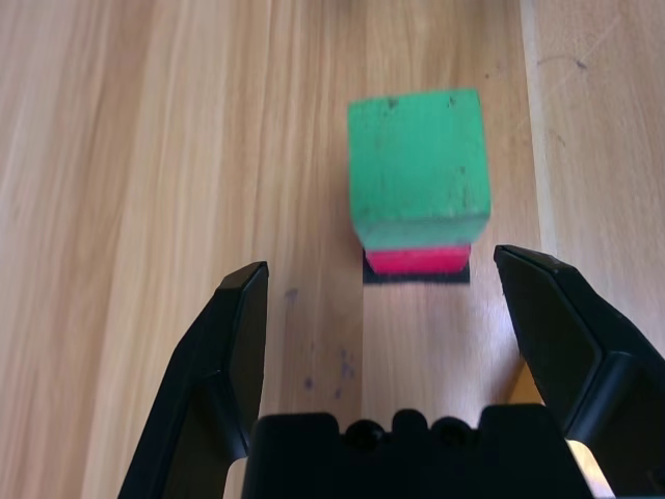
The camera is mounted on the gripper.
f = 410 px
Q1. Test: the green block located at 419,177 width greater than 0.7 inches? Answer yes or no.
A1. yes

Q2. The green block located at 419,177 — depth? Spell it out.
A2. five inches

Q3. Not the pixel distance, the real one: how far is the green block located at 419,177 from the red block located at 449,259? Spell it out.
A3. two inches

